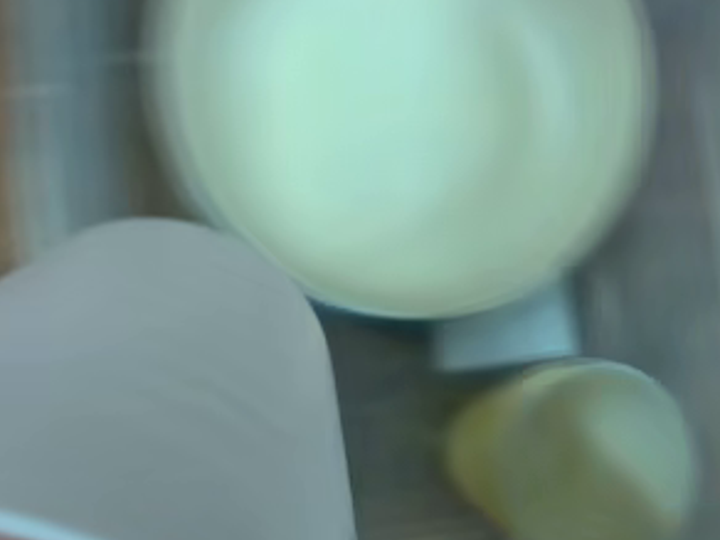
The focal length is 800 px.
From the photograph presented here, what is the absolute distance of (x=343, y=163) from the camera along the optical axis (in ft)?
1.209

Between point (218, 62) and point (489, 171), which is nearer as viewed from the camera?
point (218, 62)

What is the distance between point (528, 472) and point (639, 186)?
20.8 cm

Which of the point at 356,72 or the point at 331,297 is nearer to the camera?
the point at 331,297

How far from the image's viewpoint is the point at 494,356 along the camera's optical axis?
0.399 meters

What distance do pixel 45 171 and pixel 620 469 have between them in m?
0.282

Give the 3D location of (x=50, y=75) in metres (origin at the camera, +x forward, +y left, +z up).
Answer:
(0.383, 0.145, 0.091)

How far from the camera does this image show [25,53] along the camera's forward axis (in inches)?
15.05

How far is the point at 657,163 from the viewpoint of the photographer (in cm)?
43.4

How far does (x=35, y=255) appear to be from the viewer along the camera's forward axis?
0.368m

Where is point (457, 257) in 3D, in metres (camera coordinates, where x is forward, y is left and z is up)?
(0.363, -0.044, 0.005)

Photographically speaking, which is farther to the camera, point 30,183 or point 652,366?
point 652,366

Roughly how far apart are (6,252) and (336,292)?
0.509 ft

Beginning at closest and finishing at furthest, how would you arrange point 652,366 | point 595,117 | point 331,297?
1. point 331,297
2. point 595,117
3. point 652,366

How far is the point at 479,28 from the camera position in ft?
1.245

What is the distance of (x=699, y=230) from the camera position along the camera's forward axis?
433 millimetres

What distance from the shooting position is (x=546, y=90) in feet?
1.228

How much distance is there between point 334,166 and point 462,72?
0.077 m

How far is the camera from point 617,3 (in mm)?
359

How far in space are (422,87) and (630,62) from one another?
3.67 inches

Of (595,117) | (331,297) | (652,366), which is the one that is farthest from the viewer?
(652,366)

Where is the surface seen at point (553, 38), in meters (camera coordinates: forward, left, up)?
(0.371, -0.088, 0.105)
